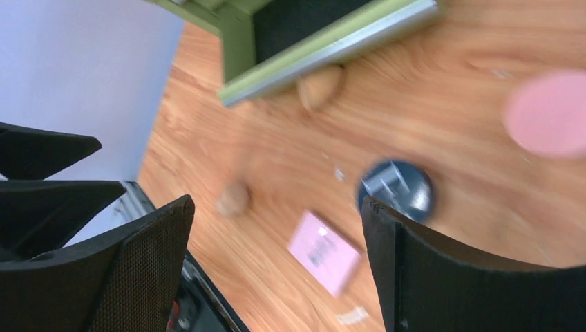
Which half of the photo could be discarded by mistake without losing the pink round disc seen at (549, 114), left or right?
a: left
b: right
a
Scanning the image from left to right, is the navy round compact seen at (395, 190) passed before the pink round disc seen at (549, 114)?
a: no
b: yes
b
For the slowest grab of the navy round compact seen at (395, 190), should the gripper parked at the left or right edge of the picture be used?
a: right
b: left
b
